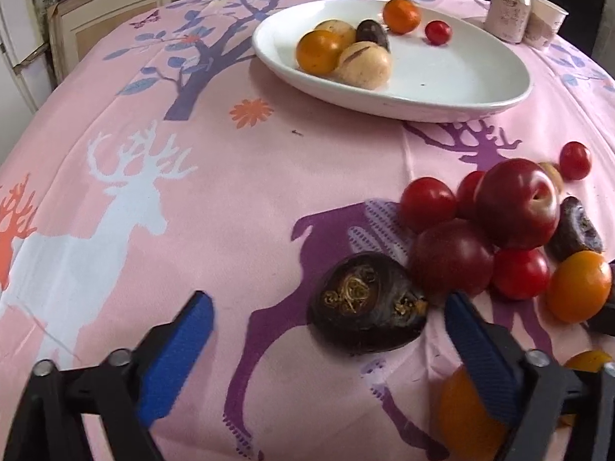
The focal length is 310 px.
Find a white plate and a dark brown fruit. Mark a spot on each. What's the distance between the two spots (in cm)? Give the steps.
White plate: at (472, 78), depth: about 25.1 cm
Dark brown fruit: at (366, 305), depth: about 10.6 cm
Gap in the image plane: about 20.4 cm
Depth gap = 25.1 - 10.6 = 14.5 cm
Total distance = sqrt(gap in the image plane^2 + depth gap^2) = sqrt(20.4^2 + 14.5^2) = 25.0 cm
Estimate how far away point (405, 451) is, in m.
0.09
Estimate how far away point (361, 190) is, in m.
0.17
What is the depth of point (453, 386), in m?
0.09
